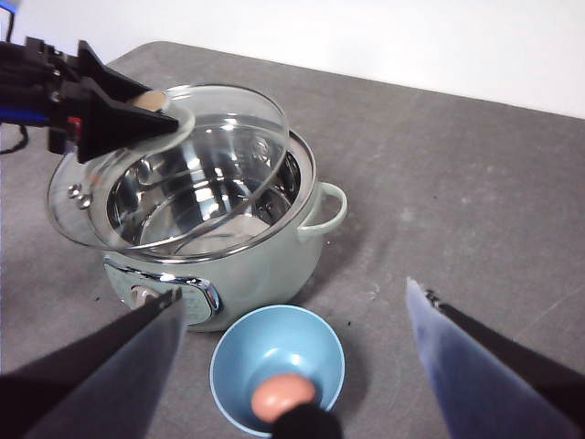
[INFO] end effector line-up move for the egg at [279, 396]: Left 1.8 cm; down 20.8 cm
[INFO] the blue bowl at [239, 375] offset from fingertips along pointing direction: 20.2 cm
[INFO] TCP correction for the blue bowl at [239, 375]: Left 5.8 cm; down 21.3 cm
[INFO] fingers to the open steamer at [266, 257] forward along the gripper's axis: 22.6 cm
[INFO] the open steamer at [266, 257] lateral displacement from the fingertips: Left 3.0 cm
[INFO] L/R of the lid at [175, 165] w.r.t. gripper: Left
